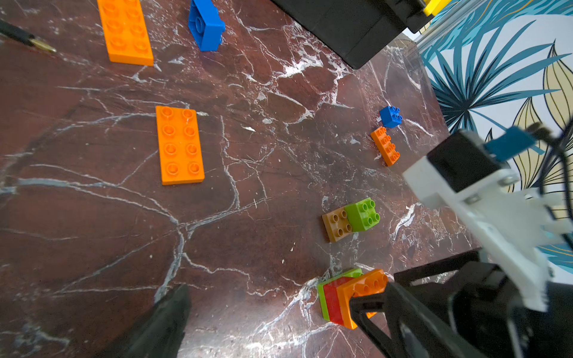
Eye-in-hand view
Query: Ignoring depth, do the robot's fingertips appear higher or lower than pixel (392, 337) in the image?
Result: Higher.
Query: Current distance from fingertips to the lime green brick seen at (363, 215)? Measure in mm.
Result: ~173 mm.
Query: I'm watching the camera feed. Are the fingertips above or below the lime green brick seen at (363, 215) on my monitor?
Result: Below.
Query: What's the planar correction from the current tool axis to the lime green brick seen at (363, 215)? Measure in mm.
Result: Right: 93 mm, down: 58 mm.
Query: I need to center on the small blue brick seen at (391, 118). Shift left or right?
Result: Right.
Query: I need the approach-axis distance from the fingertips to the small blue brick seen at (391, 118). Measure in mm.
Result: ~324 mm.
